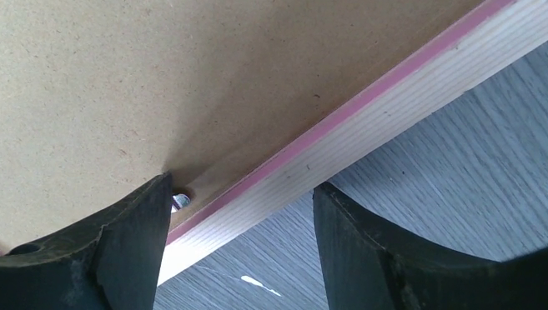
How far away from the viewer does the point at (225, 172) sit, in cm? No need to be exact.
15 centimetres
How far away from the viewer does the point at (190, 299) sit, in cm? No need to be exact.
21 centimetres
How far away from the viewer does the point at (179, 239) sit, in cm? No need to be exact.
15 centimetres
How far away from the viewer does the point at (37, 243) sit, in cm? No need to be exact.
8 centimetres
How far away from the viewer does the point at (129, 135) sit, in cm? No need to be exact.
14 centimetres
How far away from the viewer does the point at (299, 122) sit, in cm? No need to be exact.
13 centimetres
